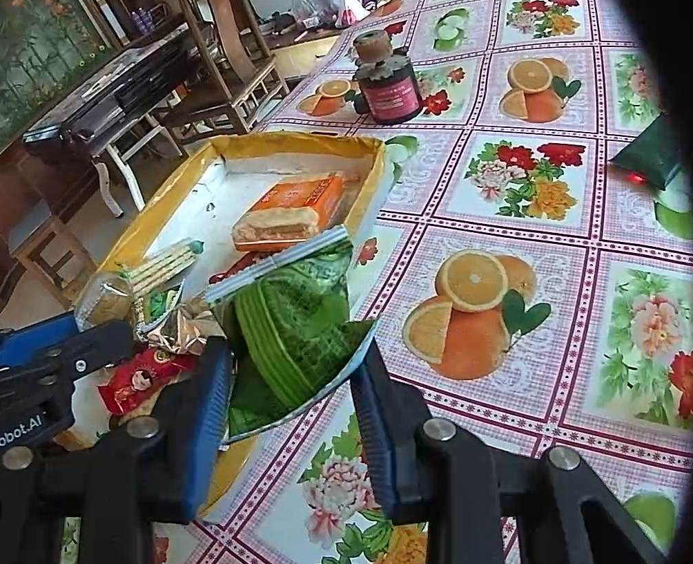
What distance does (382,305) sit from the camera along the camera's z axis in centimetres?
26.7

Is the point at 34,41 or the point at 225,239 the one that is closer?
the point at 225,239

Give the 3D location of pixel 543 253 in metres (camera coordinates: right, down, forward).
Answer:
(0.125, -0.015, 0.248)

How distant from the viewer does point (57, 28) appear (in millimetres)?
2133

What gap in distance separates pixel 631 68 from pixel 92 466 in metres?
0.45

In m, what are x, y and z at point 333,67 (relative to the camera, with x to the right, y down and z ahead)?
(-0.012, -0.296, 0.539)

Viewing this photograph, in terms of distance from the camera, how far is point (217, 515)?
202 millimetres

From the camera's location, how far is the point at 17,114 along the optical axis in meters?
2.07

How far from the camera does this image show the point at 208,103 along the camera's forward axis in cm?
147.5

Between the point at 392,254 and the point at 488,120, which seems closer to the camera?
the point at 392,254

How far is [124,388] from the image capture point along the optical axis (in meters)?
0.23

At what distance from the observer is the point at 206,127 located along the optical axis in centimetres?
154.0

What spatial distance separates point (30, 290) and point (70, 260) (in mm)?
541

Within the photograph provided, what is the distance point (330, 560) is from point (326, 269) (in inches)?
5.74

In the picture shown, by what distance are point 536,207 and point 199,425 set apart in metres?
0.27

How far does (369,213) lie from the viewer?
0.30 meters

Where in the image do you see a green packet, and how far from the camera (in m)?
(293,326), 0.114 m

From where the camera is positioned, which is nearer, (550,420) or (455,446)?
(455,446)
